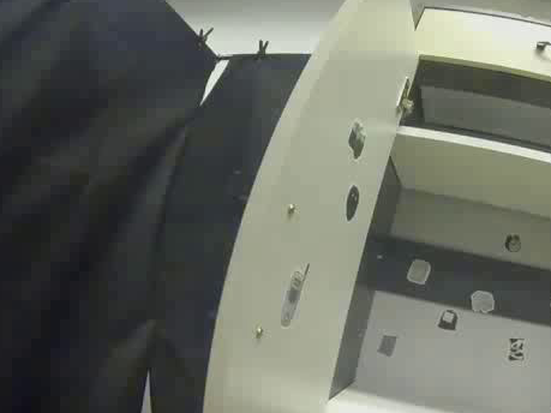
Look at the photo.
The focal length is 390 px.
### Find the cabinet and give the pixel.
510,201

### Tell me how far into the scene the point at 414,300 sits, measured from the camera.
It's about 25.4 inches away.

